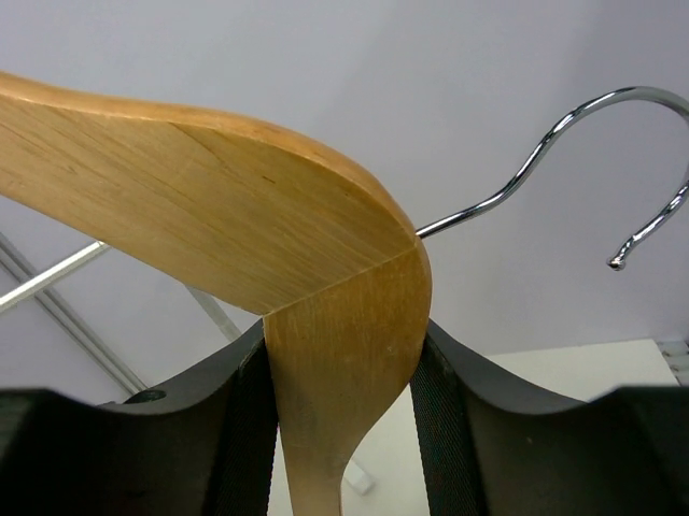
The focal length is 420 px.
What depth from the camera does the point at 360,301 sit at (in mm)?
98

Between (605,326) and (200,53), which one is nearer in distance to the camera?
(200,53)

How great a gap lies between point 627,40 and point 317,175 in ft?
1.854

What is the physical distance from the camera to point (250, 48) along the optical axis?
533mm

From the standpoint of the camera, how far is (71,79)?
1.917 ft

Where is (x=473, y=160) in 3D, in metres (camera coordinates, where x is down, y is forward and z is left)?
(-0.143, 0.588, -0.174)

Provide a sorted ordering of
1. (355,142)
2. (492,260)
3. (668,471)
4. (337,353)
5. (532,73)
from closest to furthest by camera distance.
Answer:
(668,471), (337,353), (532,73), (355,142), (492,260)

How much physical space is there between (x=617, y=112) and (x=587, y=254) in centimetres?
22.3

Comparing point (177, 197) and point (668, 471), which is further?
point (177, 197)

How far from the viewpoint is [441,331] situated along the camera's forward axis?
11.9 centimetres

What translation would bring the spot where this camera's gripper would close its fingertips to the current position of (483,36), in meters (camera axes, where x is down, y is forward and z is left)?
(-0.287, 0.344, -0.161)

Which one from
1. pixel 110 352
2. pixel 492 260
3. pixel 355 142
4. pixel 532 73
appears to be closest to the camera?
pixel 532 73

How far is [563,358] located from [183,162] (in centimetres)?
83.6

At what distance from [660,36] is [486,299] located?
433 mm

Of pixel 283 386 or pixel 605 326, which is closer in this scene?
pixel 283 386

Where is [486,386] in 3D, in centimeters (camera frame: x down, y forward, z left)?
(2.4, 8.0, -2.6)

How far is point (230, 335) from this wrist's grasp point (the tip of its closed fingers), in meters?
0.538

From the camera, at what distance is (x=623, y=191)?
0.587m

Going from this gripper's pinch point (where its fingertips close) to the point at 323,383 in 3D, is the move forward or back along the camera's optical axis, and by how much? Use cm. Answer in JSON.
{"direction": "back", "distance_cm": 3.8}

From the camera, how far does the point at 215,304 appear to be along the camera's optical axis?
24.29 inches

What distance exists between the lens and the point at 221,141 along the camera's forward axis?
77 millimetres

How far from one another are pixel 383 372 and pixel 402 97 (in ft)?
1.656

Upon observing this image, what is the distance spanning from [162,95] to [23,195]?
58.3 centimetres

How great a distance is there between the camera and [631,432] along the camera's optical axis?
0.036 metres

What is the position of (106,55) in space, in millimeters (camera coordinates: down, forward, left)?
(-279, 560, 326)

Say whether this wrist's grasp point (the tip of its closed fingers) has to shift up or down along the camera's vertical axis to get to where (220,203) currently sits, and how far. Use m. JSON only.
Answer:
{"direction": "up", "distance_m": 0.031}

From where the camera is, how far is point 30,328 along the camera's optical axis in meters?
0.832
